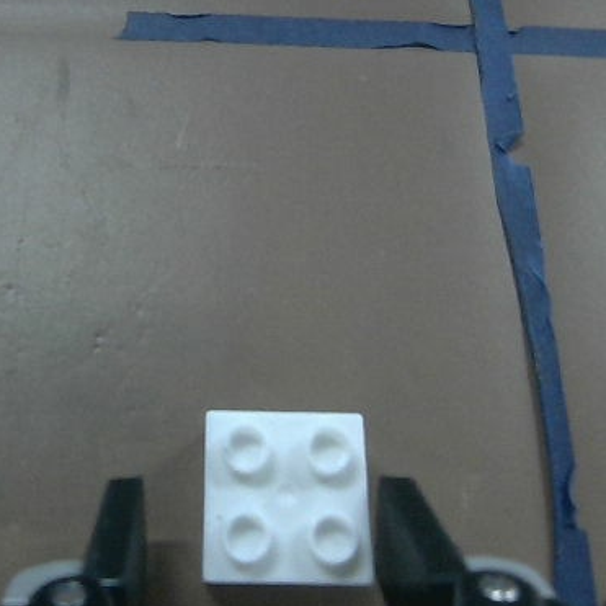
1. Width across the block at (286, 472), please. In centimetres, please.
3.1 centimetres
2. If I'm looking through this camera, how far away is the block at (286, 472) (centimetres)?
14.6 centimetres
